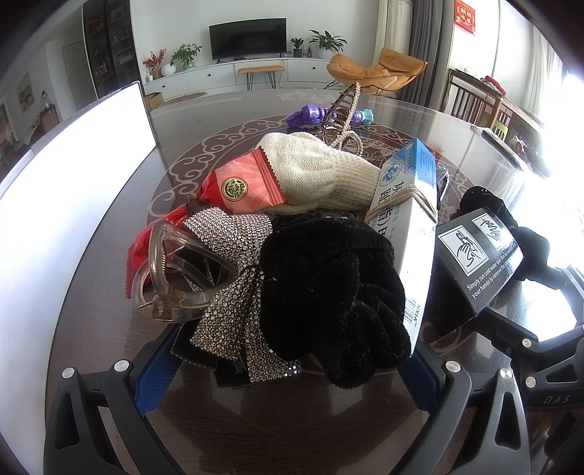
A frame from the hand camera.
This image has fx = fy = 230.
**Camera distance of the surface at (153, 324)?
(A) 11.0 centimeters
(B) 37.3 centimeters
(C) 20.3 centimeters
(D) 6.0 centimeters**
A

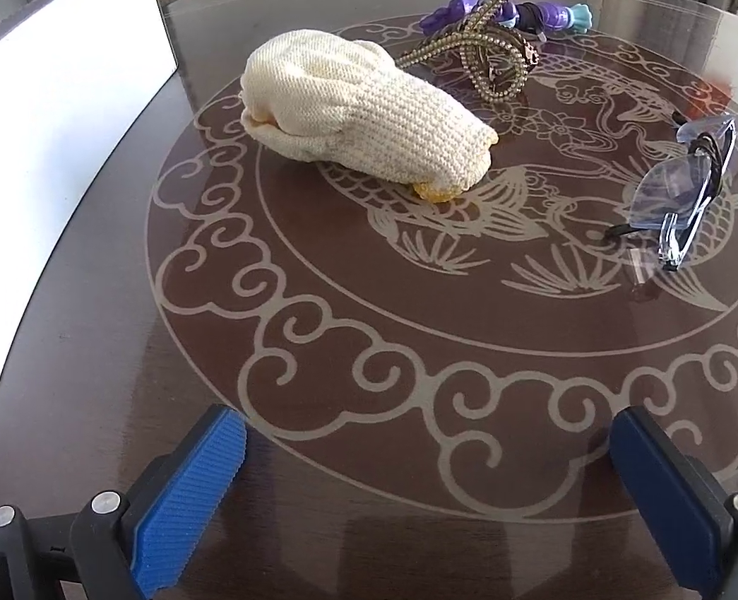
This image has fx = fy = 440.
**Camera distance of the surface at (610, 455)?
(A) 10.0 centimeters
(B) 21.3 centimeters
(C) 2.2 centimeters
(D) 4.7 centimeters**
A

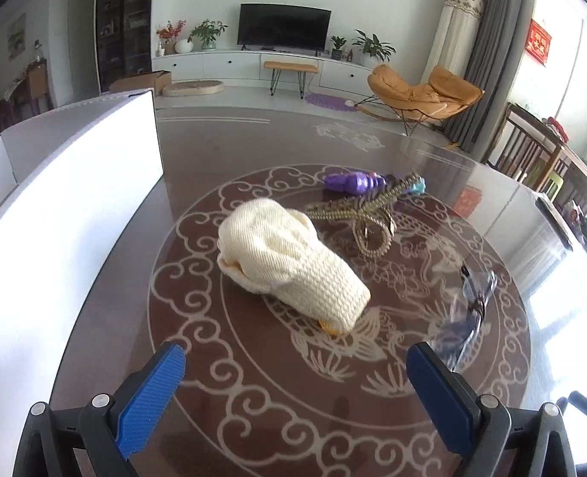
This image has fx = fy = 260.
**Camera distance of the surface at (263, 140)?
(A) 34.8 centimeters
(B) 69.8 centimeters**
A

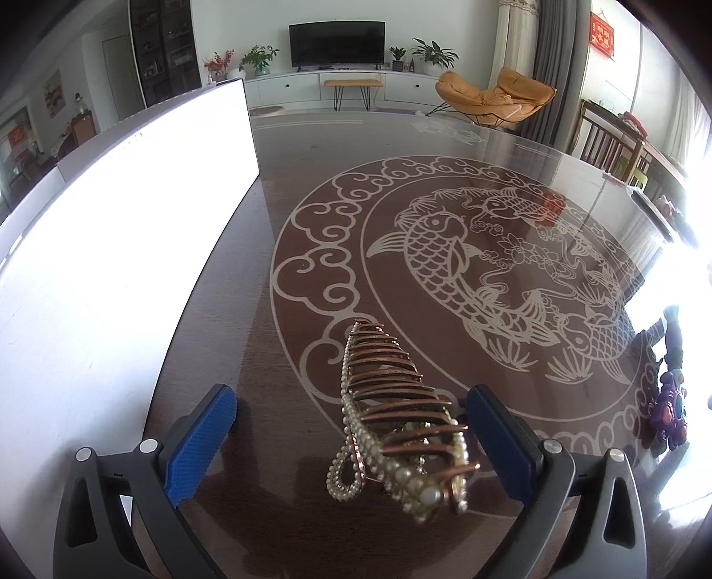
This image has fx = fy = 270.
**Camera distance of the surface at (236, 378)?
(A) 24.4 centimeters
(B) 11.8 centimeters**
B

